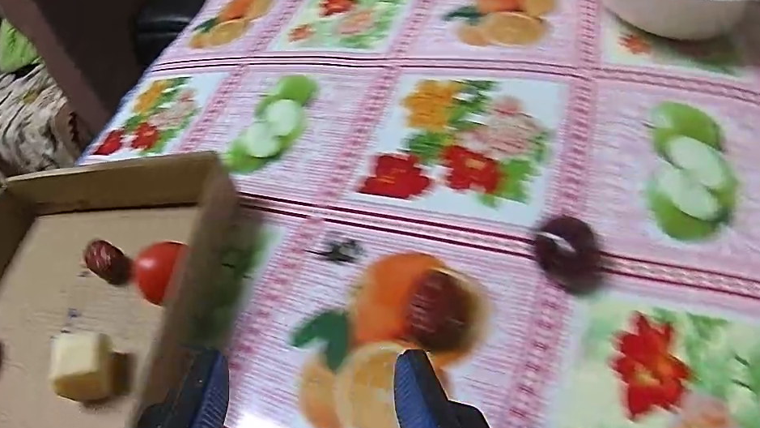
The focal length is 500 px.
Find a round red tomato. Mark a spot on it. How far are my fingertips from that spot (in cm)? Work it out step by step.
Where the fingertips would meet: pixel (310, 370), depth ~ 12.9 cm
Round red tomato: pixel (155, 262), depth ~ 23.2 cm
Ahead = object depth - fingertip depth = 23.2 - 12.9 = 10.3 cm
Right of the fingertips ~ -7.3 cm
Down from the fingertips ~ -2.3 cm
Straight-line distance = sqrt(ahead**2 + right**2 + down**2) = sqrt(10.3**2 + (-7.3)**2 + (-2.3)**2) = 12.8 cm
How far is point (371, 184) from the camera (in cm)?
25.6
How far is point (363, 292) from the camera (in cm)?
21.9
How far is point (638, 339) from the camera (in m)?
0.158
